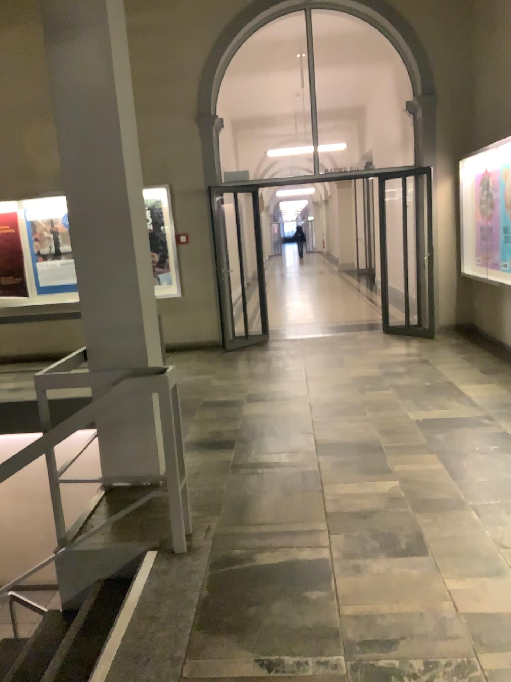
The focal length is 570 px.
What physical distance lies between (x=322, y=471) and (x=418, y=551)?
40.0 inches

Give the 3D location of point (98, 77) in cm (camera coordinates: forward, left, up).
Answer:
(320, 88, 144)

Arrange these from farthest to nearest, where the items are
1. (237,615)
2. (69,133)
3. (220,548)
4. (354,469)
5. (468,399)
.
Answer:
1. (468,399)
2. (354,469)
3. (69,133)
4. (220,548)
5. (237,615)

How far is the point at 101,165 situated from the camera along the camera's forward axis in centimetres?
329

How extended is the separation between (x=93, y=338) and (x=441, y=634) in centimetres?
242

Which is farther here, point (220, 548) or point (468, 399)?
point (468, 399)

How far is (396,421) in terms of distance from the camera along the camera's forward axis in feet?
14.3

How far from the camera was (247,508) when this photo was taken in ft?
10.4

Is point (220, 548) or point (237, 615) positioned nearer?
point (237, 615)

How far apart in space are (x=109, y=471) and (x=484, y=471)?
7.48 feet

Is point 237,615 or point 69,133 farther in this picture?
point 69,133

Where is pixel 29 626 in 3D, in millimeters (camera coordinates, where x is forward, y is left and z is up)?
(2936, 1163, -1510)

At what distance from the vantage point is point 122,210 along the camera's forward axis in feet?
11.0

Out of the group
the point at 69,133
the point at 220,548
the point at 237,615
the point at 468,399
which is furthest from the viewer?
the point at 468,399

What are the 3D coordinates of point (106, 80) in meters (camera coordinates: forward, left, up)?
(3.22, 0.84, 1.44)

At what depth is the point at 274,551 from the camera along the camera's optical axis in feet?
8.95

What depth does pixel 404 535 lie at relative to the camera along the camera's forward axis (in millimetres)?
2760

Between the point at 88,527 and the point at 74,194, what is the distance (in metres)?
1.89

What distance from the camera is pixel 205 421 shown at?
183 inches

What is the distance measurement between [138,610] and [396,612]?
1.06 metres

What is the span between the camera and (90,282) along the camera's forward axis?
134 inches

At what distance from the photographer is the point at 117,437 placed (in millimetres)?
3502

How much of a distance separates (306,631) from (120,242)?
2.30 meters
